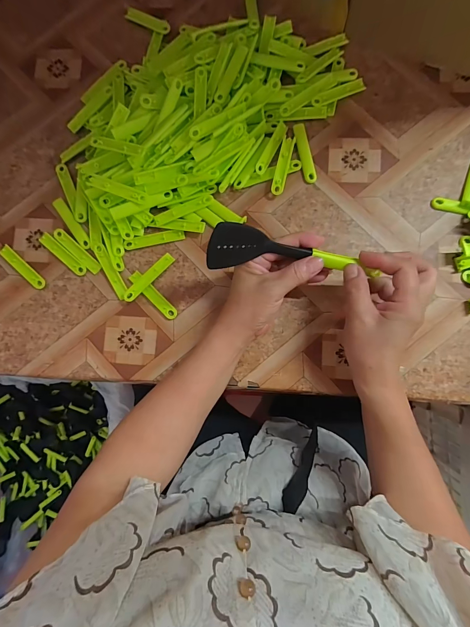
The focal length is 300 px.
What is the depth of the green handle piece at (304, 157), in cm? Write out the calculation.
Edges: (297, 124), (312, 183)
Actual size: about 7.6 cm
Size in the image = sqrt((312 - 297)^2 + (183 - 124)^2) = 61 px
Distance = focal length * actual size / size in the image = 300 * 7.6 / 61 = 37.4 cm
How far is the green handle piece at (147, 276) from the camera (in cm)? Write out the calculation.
Edges: (124, 300), (171, 255)
Actual size: about 7.9 cm
Size in the image = sqrt((171 - 124)^2 + (300 - 255)^2) = 65 px
Distance = focal length * actual size / size in the image = 300 * 7.9 / 65 = 36.5 cm
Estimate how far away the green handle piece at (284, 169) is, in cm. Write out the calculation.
Edges: (289, 137), (275, 196)
Actual size: about 7.4 cm
Size in the image = sqrt((289 - 275)^2 + (196 - 137)^2) = 61 px
Distance = focal length * actual size / size in the image = 300 * 7.4 / 61 = 36.4 cm
